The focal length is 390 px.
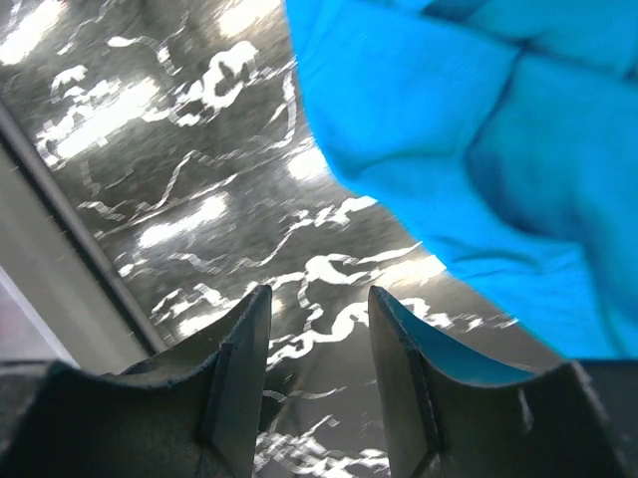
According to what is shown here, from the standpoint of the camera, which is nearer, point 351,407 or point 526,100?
point 526,100

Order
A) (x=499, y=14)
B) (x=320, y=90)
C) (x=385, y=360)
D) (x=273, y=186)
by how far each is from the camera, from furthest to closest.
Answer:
(x=273, y=186) → (x=320, y=90) → (x=499, y=14) → (x=385, y=360)

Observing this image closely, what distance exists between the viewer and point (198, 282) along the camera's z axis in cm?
30.2

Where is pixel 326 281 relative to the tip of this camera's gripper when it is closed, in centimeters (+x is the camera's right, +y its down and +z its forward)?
(0.4, 0.6, 10.9)

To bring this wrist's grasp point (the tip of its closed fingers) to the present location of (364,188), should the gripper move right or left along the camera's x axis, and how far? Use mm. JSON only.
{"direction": "right", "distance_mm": 23}

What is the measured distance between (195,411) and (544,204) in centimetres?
17.3

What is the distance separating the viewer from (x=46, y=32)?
248mm

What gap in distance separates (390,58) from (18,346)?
0.525m

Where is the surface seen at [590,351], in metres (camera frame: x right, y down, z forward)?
(0.136, 0.055, 0.196)

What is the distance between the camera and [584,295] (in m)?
0.178

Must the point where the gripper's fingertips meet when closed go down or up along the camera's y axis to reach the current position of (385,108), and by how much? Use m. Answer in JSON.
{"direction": "up", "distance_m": 0.083}

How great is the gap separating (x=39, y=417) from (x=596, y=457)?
4.8cm

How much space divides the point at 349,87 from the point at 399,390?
5.62 inches

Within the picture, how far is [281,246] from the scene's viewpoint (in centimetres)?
25.8

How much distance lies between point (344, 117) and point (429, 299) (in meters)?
0.118

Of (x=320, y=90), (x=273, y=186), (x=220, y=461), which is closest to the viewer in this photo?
(x=220, y=461)

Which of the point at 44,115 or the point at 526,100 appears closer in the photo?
the point at 526,100

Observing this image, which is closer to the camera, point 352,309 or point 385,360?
point 385,360

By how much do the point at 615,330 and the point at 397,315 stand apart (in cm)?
14.3

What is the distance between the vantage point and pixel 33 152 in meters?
0.304

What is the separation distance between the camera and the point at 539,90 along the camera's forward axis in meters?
0.159

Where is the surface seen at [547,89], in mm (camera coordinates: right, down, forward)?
(91, -63, 157)

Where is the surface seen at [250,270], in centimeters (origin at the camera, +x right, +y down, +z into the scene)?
(-5.1, 1.9, 27.7)

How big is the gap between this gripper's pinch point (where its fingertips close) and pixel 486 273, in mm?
92

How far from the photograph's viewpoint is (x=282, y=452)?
0.366 metres

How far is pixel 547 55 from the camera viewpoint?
0.153m

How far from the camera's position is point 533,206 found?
18.0 cm
